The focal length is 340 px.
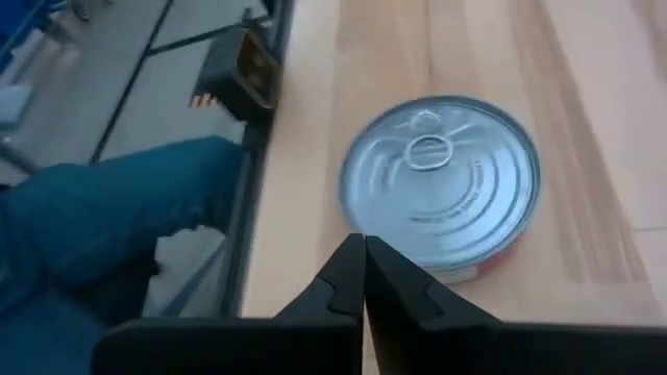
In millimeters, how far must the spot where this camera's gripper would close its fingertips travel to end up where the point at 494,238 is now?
52

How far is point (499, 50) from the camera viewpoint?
203 mm

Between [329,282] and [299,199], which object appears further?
[299,199]

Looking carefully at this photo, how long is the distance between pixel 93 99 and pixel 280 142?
8.160 feet

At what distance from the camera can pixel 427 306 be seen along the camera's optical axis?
62 mm

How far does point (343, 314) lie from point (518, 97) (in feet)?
0.58

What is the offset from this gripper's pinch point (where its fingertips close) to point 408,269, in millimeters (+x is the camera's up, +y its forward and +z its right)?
(0, -30, 7)

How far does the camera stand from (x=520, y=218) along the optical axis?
0.13 metres

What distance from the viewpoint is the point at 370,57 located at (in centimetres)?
23.9

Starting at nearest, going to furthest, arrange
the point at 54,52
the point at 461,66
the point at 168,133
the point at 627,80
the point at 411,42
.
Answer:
the point at 627,80 → the point at 461,66 → the point at 411,42 → the point at 168,133 → the point at 54,52

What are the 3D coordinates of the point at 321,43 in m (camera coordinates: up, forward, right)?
(0.115, 0.265, -0.011)

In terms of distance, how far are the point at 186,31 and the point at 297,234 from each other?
2.38 meters

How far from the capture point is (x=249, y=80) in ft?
0.71

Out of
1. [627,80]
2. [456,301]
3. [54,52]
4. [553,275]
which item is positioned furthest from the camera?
[54,52]

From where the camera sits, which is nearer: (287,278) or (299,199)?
(287,278)

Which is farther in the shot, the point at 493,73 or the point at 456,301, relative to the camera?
the point at 493,73

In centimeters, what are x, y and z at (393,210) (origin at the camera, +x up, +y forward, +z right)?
(-0.9, 14.4, 2.5)

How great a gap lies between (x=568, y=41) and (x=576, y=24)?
0.54 inches

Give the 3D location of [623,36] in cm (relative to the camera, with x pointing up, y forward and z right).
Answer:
(8.2, 18.0, 15.6)

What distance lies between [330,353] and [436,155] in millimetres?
130

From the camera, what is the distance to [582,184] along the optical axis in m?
0.15

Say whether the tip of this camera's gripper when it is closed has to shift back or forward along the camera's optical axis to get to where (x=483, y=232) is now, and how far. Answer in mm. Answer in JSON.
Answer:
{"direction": "forward", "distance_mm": 18}

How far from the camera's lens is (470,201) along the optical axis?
13.5cm

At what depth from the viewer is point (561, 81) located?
18.0 cm

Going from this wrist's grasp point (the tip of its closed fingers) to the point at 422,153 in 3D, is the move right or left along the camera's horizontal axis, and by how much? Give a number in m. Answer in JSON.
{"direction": "right", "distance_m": 0.030}

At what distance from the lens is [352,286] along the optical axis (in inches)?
2.72

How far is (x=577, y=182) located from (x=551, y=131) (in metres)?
0.03
